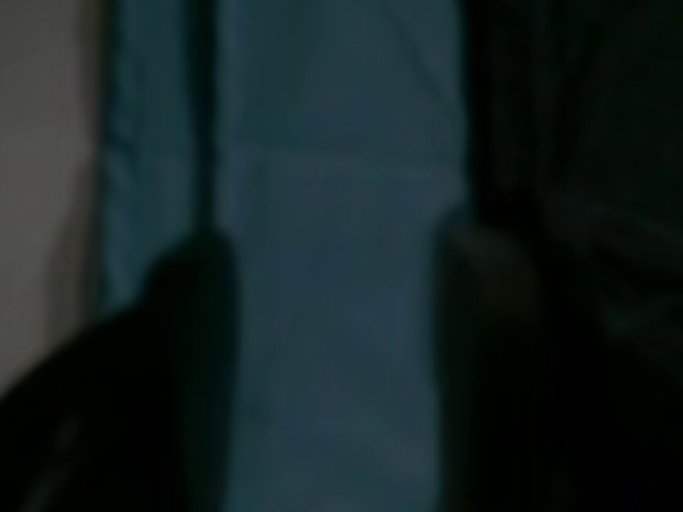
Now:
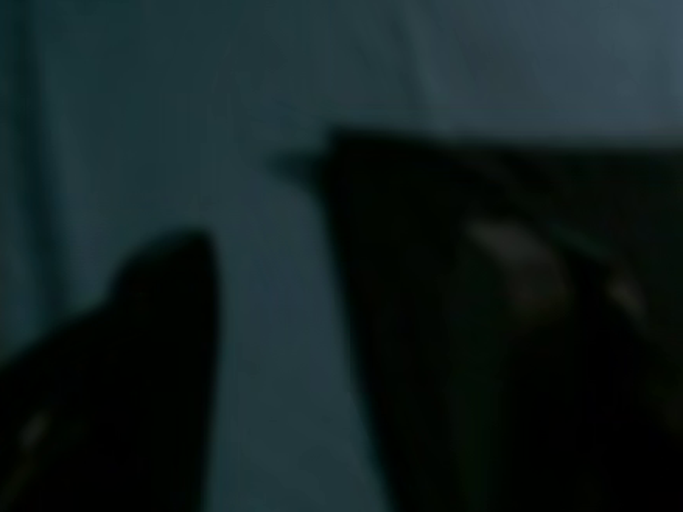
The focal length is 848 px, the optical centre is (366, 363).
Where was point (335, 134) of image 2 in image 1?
out of view
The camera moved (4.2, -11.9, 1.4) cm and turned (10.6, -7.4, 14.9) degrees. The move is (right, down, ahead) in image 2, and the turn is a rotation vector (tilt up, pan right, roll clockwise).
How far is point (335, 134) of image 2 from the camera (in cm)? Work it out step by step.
Match in image 1: out of view, so can't triangulate
Estimated depth ≈ 32.2 cm
